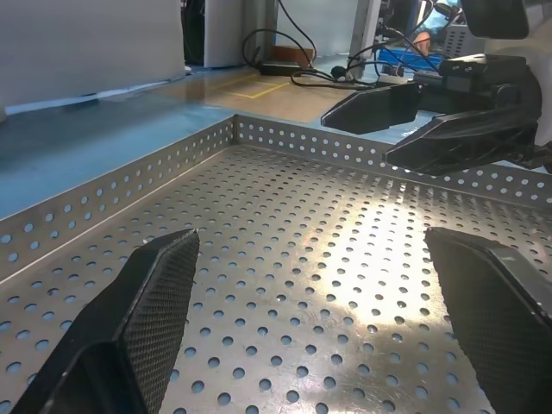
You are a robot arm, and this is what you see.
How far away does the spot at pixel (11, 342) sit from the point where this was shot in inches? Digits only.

7.2

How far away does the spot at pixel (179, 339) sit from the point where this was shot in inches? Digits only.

3.4

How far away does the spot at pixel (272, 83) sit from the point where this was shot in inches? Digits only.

33.4

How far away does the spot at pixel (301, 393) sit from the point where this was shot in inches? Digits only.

6.6

